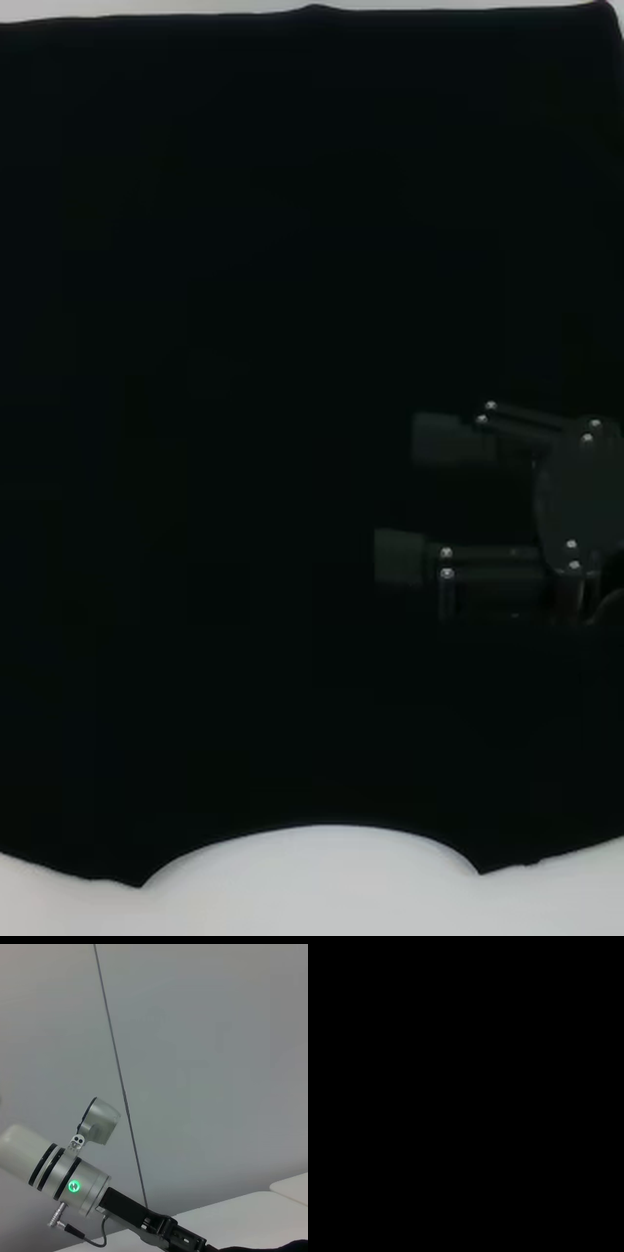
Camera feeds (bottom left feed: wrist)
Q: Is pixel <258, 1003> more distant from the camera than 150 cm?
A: no
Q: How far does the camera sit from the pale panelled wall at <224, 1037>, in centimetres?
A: 84.3 cm
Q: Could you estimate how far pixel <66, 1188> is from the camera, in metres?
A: 0.527 m
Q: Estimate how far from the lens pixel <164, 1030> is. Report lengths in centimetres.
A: 81.4 cm
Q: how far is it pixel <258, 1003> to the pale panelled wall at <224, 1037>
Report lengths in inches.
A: 3.5 in
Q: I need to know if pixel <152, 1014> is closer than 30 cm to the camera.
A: no
